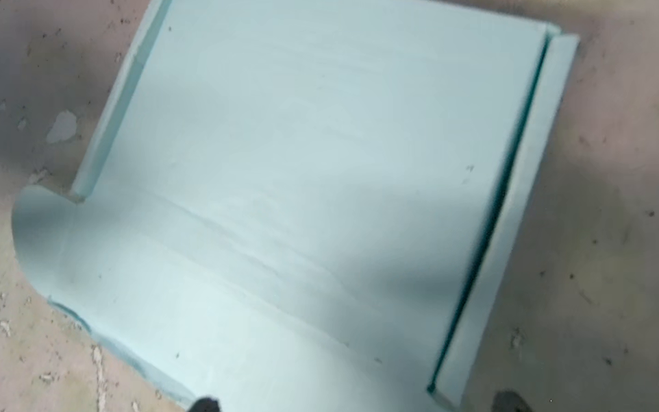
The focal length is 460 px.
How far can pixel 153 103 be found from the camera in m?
0.18

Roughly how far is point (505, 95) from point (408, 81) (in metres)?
0.03

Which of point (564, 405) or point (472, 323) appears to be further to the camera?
point (564, 405)

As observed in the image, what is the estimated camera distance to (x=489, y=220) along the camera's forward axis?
128mm

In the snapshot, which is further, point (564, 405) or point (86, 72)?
point (86, 72)

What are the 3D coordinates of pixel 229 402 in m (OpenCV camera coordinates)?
(-0.030, 0.056, 0.151)

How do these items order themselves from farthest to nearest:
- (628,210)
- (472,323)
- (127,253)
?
(127,253) → (628,210) → (472,323)

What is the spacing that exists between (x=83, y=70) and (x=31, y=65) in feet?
0.14

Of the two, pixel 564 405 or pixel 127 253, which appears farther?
pixel 127 253

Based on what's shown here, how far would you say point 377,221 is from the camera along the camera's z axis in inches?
5.50

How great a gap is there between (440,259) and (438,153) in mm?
28

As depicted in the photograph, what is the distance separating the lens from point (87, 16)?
0.26 metres

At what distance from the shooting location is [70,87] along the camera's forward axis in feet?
0.84

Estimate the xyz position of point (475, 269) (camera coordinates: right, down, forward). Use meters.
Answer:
(0.041, 0.016, 0.129)

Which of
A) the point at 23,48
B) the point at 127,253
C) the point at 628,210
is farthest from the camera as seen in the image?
the point at 23,48

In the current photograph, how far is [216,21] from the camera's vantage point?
17.3 cm

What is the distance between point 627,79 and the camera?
15.5 centimetres

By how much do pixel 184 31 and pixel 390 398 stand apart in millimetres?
142

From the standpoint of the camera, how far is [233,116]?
164 mm

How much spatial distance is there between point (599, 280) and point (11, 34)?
33.6 cm

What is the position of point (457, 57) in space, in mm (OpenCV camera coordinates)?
(40, -43, 137)

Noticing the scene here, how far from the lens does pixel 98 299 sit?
17.5cm

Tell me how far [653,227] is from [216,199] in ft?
0.47
